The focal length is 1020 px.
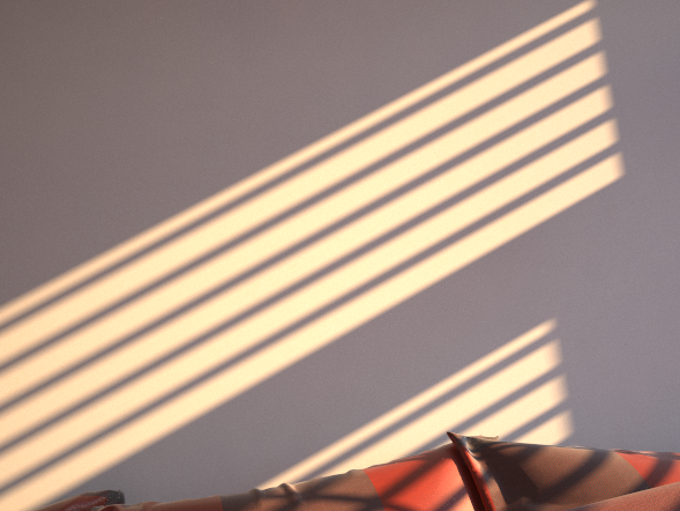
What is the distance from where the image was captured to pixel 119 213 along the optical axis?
6.44ft

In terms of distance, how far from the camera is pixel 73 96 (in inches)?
78.4

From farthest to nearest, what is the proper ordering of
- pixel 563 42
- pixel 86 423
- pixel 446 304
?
pixel 563 42 > pixel 446 304 > pixel 86 423

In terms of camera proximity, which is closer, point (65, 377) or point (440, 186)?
point (65, 377)

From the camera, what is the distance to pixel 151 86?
202cm

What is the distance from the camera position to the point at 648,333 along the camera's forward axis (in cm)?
206

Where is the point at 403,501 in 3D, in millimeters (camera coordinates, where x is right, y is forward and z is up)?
(104, 1643, -401)

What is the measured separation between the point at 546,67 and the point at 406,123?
32 centimetres

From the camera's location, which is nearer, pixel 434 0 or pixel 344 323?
pixel 344 323

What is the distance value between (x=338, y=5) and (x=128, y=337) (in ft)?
2.55

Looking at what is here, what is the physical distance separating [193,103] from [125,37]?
7.1 inches

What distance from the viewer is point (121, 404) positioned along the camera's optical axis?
1899mm

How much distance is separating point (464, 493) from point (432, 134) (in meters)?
0.74

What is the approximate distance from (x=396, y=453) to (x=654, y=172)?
78 cm

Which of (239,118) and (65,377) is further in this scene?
(239,118)

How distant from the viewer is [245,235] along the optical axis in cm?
199

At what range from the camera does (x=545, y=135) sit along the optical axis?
210 cm

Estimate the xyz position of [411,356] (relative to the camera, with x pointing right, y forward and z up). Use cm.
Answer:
(14, 199, -20)

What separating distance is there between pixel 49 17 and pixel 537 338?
44.5 inches

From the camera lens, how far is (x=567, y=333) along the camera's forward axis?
80.2 inches

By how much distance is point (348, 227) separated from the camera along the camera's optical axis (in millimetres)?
2017

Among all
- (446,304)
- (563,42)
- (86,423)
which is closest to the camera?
(86,423)

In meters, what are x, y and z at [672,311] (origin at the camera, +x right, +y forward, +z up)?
(0.67, 2.07, -0.11)
